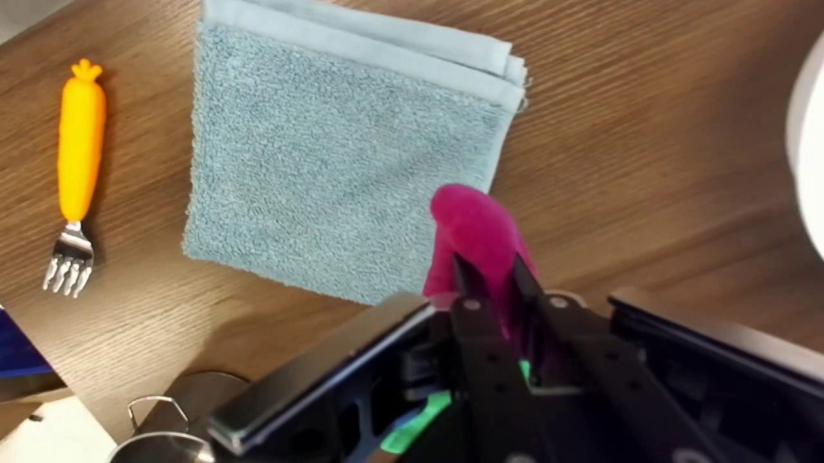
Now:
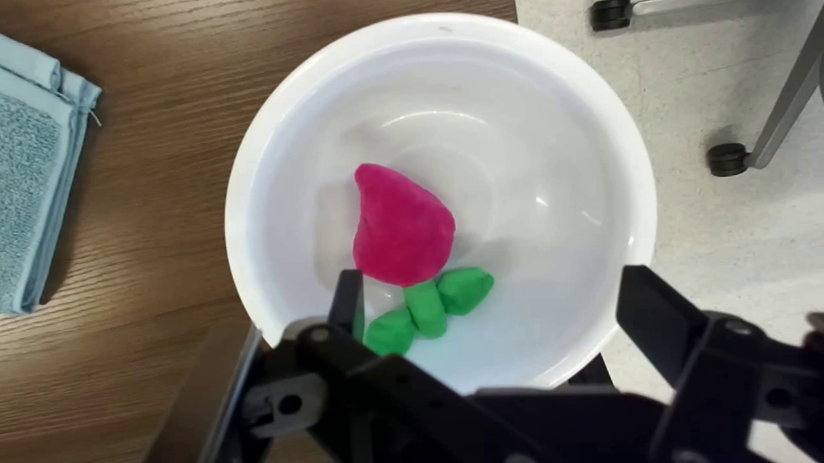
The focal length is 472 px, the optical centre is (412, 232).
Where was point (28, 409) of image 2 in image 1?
hidden
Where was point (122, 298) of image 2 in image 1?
hidden
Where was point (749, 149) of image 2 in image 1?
out of view
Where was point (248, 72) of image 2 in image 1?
[682, 17]
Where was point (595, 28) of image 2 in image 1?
out of view
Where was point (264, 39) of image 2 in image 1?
out of view
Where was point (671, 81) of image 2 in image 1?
out of view
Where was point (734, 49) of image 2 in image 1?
out of view
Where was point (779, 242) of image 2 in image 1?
out of view
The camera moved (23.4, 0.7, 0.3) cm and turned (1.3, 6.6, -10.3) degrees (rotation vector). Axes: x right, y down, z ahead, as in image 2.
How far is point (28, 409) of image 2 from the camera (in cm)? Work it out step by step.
In image 1: hidden, so can't triangulate
Depth ≈ 35.7 cm
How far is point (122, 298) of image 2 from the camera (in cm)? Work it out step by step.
In image 1: hidden, so can't triangulate
Depth ≈ 32.7 cm
